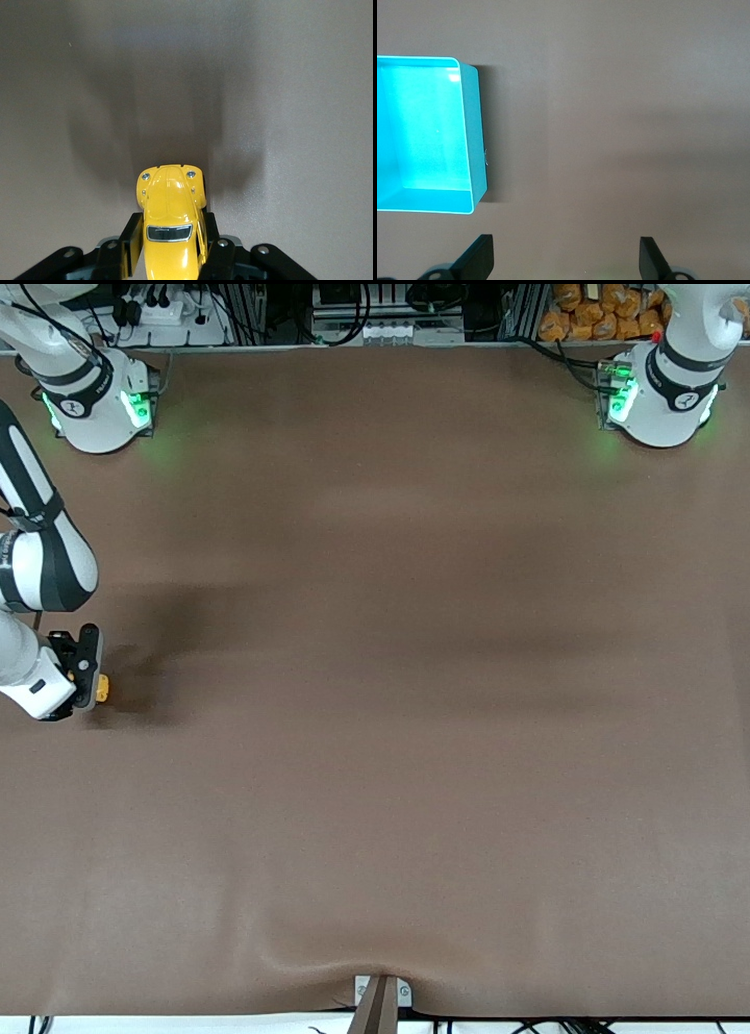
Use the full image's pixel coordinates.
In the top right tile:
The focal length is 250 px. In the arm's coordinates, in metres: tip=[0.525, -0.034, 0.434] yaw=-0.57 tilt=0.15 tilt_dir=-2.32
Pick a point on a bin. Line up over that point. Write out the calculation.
Bin: at (473, 154)
Where the gripper would land: (582, 140)
Offset right in the picture: about -0.234 m
Offset up in the picture: about -0.015 m
Picture right, in the arm's axes = (cos(yaw), sin(yaw)) = (cos(-0.57), sin(-0.57)) = (0.842, -0.540)
Picture up, in the arm's axes = (-sin(yaw), cos(yaw)) = (0.540, 0.842)
Move = offset right * picture right + offset up * picture up = -0.234 * (0.842, -0.540) + (-0.015) * (0.540, 0.842) = (-0.205, 0.114) m
Target = tip + move = (0.525, -0.034) + (-0.205, 0.114) = (0.320, 0.080) m
Distance to move = sqrt((-0.205)^2 + 0.114^2) = 0.235 m
Lined up before the move (within 0.02 m)? 0.235 >= 0.02, so no
